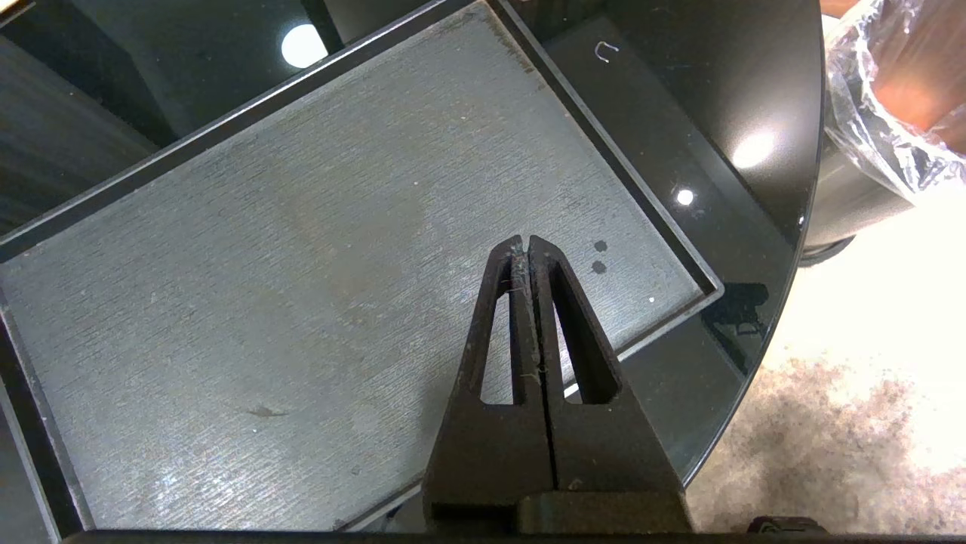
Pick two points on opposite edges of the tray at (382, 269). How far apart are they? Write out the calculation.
Physical size ≈ 35.7 cm
Edges: (33, 465), (610, 143)
Size in the image = sqrt((610 - 33)^2 + (465 - 143)^2) = 661 px
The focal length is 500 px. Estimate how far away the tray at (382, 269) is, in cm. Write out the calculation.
Depth = focal length * physical size / size in the image = 500 * 35.7 / 661 = 27.0 cm
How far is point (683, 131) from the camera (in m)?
0.298
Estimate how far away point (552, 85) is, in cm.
30.0
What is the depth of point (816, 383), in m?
0.926
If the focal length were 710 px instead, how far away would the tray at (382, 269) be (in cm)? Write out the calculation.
Depth = focal length * physical size / size in the image = 710 * 35.7 / 661 = 38.3 cm
